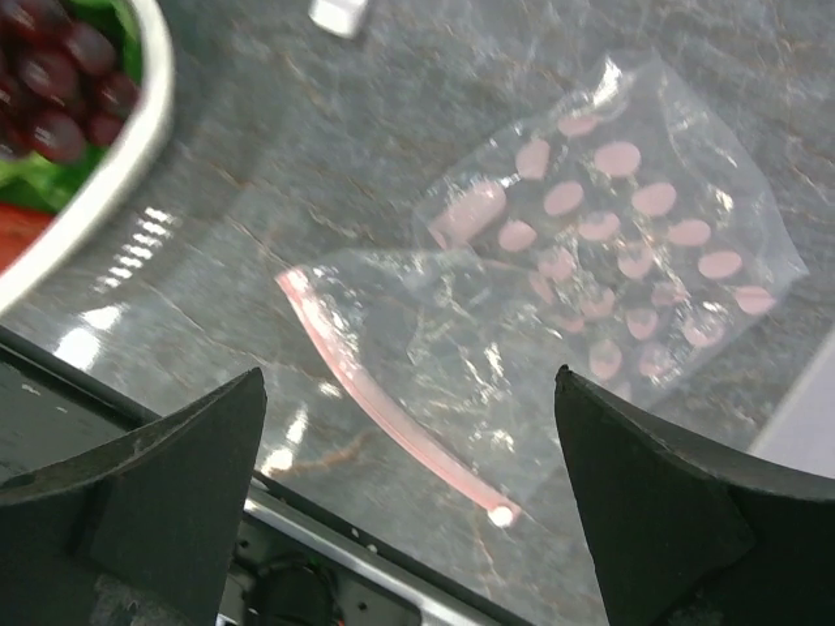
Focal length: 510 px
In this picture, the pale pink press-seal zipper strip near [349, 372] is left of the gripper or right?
Looks like left.
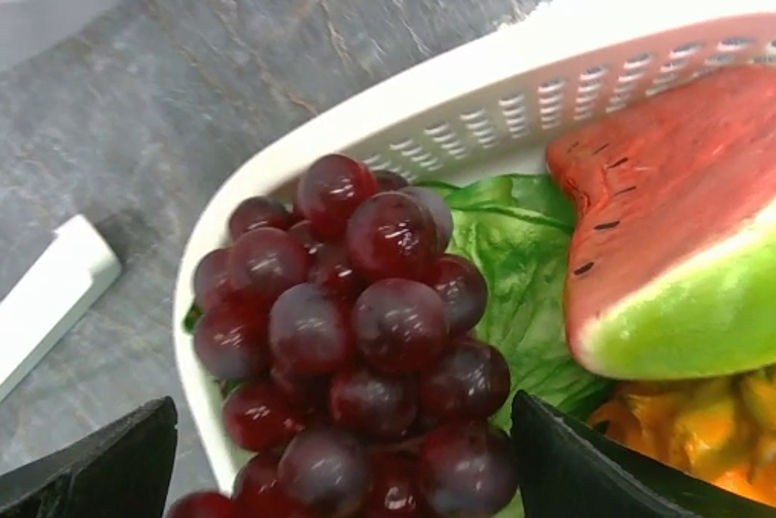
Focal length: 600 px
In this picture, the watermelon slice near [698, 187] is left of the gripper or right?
Looks like right.
